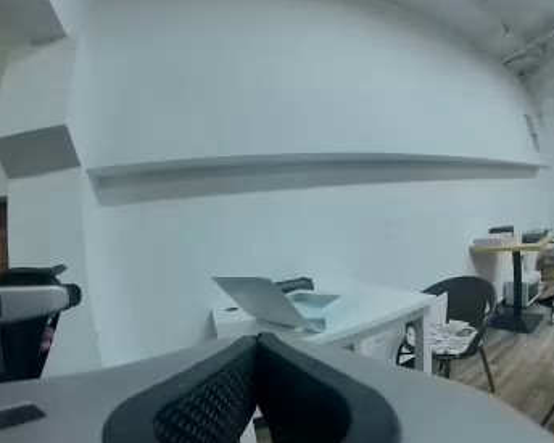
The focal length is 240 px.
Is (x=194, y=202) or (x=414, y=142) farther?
(x=414, y=142)

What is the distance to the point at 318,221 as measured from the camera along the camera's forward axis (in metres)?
1.39

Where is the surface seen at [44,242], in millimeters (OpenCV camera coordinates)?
(-992, 95, 789)

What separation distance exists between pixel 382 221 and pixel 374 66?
1.09m

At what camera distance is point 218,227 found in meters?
1.22

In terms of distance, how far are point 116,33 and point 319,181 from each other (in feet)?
4.81

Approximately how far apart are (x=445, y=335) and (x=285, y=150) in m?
1.33

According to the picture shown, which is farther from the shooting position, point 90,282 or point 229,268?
point 229,268

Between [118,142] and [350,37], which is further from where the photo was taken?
[350,37]

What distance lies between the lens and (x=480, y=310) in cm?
111.6

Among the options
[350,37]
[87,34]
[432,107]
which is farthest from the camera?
[432,107]

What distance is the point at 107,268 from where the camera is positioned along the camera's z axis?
40.44 inches

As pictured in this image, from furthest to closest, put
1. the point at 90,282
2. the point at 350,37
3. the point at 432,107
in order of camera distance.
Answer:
the point at 432,107
the point at 350,37
the point at 90,282

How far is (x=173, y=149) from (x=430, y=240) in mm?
1796

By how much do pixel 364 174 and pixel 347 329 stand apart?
1099 mm

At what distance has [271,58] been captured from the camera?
125.3 centimetres

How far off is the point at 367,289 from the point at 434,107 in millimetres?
1545

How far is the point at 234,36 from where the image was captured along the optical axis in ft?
3.94

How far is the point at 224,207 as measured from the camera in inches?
48.84

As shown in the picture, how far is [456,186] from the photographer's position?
1837 mm

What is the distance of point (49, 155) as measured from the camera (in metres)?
0.78

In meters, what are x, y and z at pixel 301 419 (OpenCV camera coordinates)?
(0.010, 0.074, 0.077)

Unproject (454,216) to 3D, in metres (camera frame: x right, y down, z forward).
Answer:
(1.465, -0.035, 1.786)
